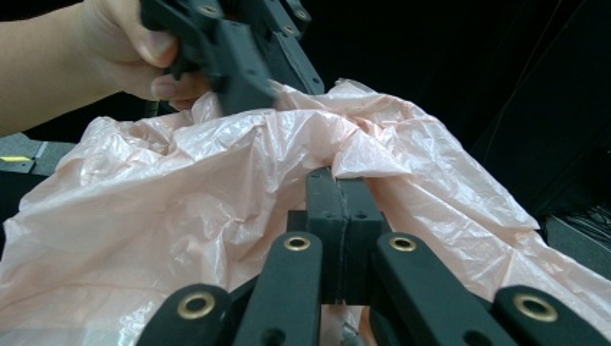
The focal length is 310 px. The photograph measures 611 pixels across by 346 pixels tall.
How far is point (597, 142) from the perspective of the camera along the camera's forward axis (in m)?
1.30

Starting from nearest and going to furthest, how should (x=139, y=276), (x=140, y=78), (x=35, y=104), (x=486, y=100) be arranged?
(x=139, y=276)
(x=140, y=78)
(x=35, y=104)
(x=486, y=100)

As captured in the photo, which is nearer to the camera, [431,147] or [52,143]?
[431,147]

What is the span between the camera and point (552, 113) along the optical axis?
1.38 metres

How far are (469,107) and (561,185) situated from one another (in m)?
0.56

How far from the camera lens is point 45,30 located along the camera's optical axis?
0.21 meters

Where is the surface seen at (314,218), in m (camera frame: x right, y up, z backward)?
(0.003, -0.012, -0.084)

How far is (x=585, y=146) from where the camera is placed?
1.34 metres

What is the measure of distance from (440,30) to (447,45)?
0.11m

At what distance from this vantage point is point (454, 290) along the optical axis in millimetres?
60

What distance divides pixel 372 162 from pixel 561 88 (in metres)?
1.65

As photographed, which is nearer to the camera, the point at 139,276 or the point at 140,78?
the point at 139,276

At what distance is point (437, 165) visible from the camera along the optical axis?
0.454 feet

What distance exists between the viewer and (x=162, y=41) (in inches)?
5.40

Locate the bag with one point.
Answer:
(216,188)

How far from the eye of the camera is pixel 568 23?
4.067ft

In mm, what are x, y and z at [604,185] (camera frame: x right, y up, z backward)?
(1596, -68, -1656)

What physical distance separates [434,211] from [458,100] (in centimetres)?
167.4
